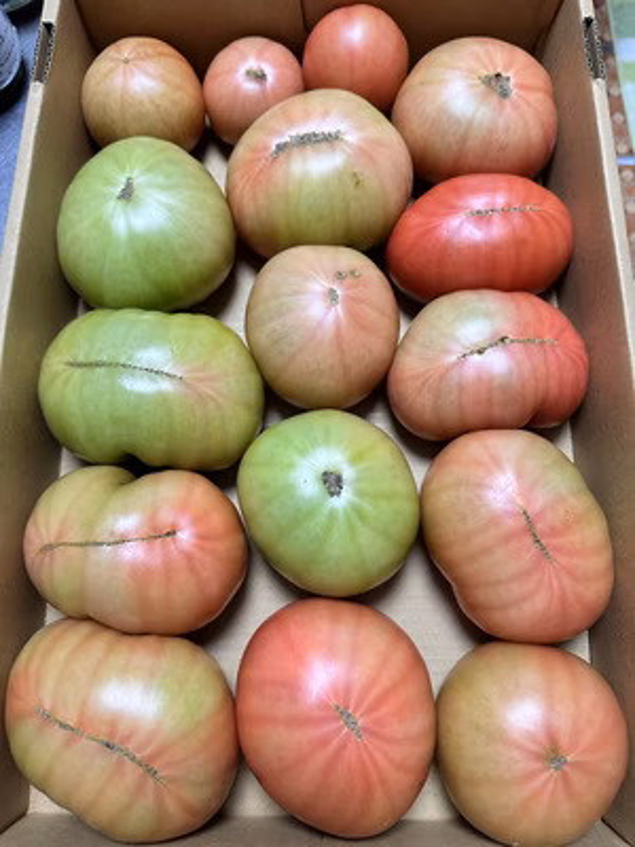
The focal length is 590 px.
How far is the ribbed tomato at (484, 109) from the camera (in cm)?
34.4
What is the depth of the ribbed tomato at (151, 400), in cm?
31.3
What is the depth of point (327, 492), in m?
0.27
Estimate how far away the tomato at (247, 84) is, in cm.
37.1
